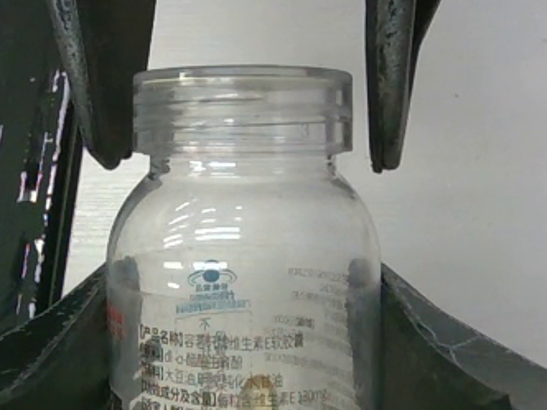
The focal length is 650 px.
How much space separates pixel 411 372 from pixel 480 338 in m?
0.01

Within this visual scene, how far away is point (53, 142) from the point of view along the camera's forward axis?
379 millimetres

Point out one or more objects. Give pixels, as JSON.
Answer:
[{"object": "clear pill bottle", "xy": [244, 344]}]

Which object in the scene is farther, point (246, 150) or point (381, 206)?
point (381, 206)

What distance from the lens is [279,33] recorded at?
0.39m

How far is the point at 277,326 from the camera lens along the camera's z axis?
9.7 centimetres

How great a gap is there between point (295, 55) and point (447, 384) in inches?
12.67

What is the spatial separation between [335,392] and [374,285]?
0.02m

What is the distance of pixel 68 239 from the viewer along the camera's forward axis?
361 mm

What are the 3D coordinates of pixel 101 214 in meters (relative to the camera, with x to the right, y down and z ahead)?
(-0.098, 0.006, 0.364)

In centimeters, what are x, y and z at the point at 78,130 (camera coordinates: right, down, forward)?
(-11.7, -4.5, 38.2)

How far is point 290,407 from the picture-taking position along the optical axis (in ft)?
0.32

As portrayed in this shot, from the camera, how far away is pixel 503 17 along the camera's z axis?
0.38 meters

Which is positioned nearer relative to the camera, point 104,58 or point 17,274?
point 104,58

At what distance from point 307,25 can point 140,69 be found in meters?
0.27

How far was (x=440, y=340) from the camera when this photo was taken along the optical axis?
0.10 meters

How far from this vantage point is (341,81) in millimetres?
105

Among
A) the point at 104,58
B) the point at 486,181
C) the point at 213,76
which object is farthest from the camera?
the point at 486,181
